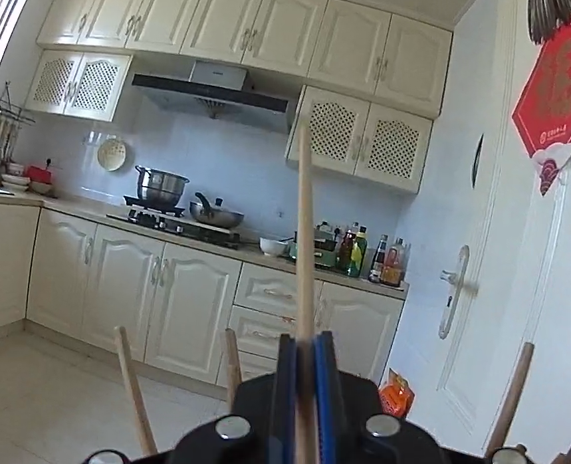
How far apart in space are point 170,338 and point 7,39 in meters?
2.04

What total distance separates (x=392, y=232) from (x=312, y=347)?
7.452 ft

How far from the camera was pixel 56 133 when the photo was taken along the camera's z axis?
2.48m

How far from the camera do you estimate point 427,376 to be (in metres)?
1.02

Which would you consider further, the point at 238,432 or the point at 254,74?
the point at 254,74

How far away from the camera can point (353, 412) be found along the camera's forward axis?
3.28 inches

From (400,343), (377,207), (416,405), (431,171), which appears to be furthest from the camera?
(377,207)

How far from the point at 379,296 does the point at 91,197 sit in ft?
6.22

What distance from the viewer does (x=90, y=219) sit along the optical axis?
1988mm

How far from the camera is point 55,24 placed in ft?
7.01

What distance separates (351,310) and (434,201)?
65.0cm

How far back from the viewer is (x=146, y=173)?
2.20 meters

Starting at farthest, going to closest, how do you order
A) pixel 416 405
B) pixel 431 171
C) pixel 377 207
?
pixel 377 207, pixel 431 171, pixel 416 405

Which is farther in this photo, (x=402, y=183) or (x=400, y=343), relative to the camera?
(x=402, y=183)

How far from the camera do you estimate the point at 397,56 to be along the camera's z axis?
204.8 centimetres

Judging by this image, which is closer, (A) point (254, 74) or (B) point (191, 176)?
(A) point (254, 74)

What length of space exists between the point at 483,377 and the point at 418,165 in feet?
5.29

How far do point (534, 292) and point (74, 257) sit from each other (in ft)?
6.84

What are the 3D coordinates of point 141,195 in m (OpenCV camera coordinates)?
(-0.809, -0.205, 2.199)

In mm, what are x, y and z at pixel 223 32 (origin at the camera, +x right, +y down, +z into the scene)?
(-356, -1118, 2088)

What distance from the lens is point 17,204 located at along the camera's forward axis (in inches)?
69.99

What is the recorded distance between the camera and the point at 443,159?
1.83 meters

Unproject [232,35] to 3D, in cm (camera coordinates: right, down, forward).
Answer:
(-30.2, -109.2, 208.6)
